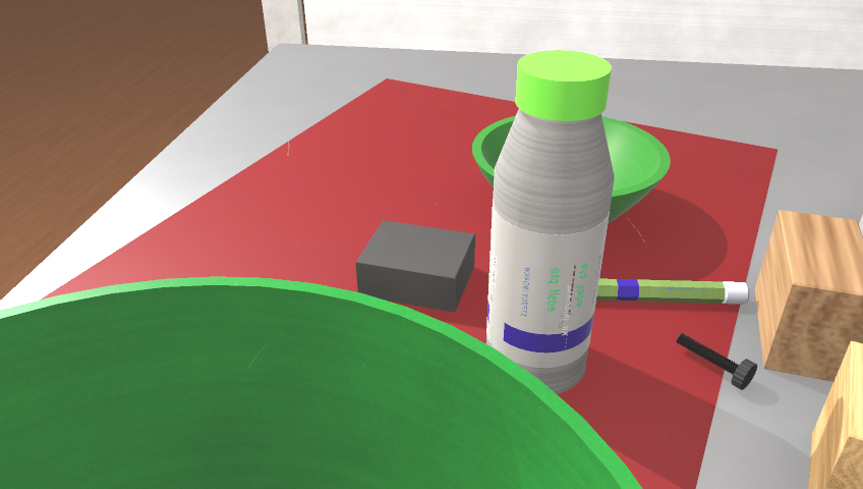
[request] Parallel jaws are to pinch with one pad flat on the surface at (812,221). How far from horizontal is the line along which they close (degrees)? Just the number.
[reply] 90
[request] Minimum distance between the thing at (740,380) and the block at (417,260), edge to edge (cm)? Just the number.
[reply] 9.7
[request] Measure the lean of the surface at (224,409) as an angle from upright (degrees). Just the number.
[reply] 5
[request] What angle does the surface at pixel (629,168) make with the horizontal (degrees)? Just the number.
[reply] 55
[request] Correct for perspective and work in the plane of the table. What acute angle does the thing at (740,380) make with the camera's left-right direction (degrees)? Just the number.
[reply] 49
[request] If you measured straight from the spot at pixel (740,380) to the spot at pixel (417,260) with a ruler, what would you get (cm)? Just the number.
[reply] 14.4
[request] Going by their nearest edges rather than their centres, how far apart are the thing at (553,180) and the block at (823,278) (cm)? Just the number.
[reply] 7.3
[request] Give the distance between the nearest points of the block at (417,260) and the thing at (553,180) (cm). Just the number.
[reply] 2.4
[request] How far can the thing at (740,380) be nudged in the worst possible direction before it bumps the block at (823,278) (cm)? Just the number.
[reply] 1.0
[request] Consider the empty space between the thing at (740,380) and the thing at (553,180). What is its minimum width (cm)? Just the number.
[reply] 3.9
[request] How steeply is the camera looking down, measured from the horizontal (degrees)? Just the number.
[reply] 33
